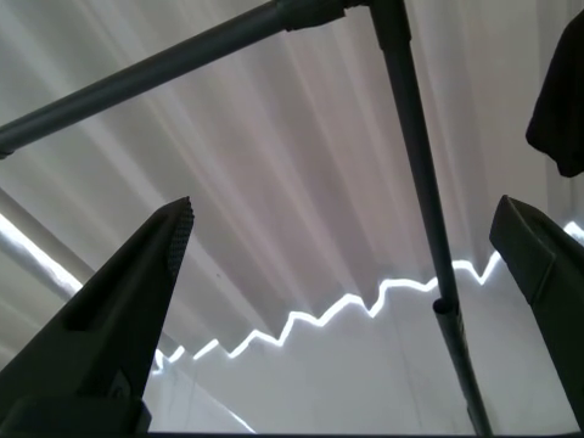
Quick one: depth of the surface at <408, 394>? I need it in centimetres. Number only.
116
